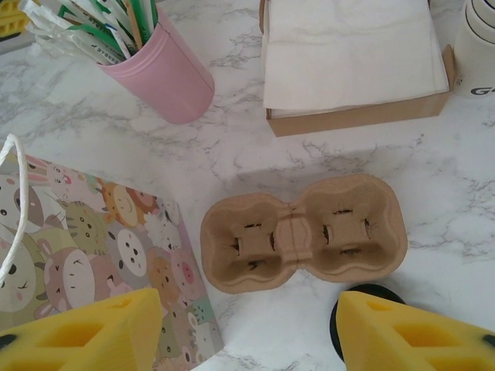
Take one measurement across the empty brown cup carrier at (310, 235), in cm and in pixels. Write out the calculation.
Physical size ≈ 21.3 cm
Opposite edges: (201, 253), (402, 220)
Size in pixels = √((402 - 201)² + (253 - 220)²) = 204 px
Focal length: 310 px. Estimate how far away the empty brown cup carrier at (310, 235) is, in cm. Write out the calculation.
Distance from the camera = focal length × physical size / size in pixels = 310 × 21.3 / 204 = 32.4 cm
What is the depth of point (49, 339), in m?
0.065
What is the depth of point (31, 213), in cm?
21.7
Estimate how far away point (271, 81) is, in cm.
39.1
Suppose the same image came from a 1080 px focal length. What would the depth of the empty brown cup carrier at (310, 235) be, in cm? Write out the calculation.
Distance from the camera = focal length × physical size / size in pixels = 1080 × 21.3 / 204 = 112.8 cm
